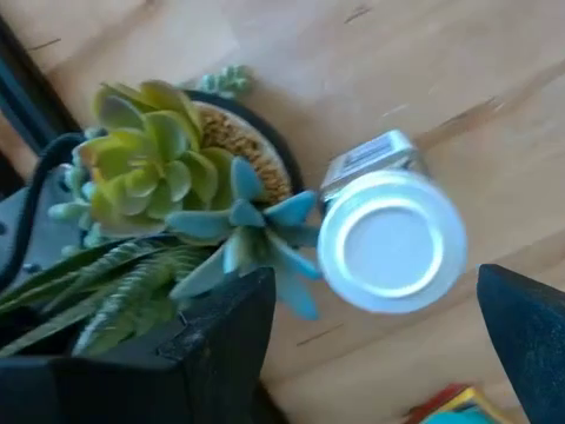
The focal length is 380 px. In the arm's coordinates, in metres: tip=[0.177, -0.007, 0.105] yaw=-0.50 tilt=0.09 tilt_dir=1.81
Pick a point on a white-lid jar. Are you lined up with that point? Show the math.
White-lid jar: at (392, 240)
Going straight down, the gripper lands at: (371, 270)
Error right in the image ≈ 0.006 m
Error up in the image ≈ 0.009 m
Image right, in the arm's axes = (cos(yaw), sin(yaw)) = (cos(-0.50), sin(-0.50)) = (0.878, -0.479)
Image up, in the arm's axes = (-sin(yaw), cos(yaw)) = (0.479, 0.878)
Move = error right × image right + error up × image up = 0.006 × (0.878, -0.479) + 0.009 × (0.479, 0.878) = (0.010, 0.005) m
Target = tip + move = (0.177, -0.007) + (0.010, 0.005) = (0.187, -0.002) m
Length of the move = √(0.010² + 0.005²) = 0.011 m
Lined up (within 0.02 m)? 0.011 < 0.02, so yes
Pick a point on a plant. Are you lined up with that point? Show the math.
Plant: at (164, 177)
Going straight down, the gripper lands at: (371, 270)
Error right in the image ≈ -0.077 m
Error up in the image ≈ 0.023 m
Image right, in the arm's axes = (cos(yaw), sin(yaw)) = (cos(-0.50), sin(-0.50)) = (0.878, -0.479)
Image up, in the arm's axes = (-sin(yaw), cos(yaw)) = (0.479, 0.878)
Move = error right × image right + error up × image up = -0.077 × (0.878, -0.479) + 0.023 × (0.479, 0.878) = (-0.057, 0.057) m
Target = tip + move = (0.177, -0.007) + (-0.057, 0.057) = (0.120, 0.050) m
Length of the move = √((-0.057)² + 0.057²) = 0.081 m
Lined up (within 0.02 m)? 0.081 ≥ 0.02, so no
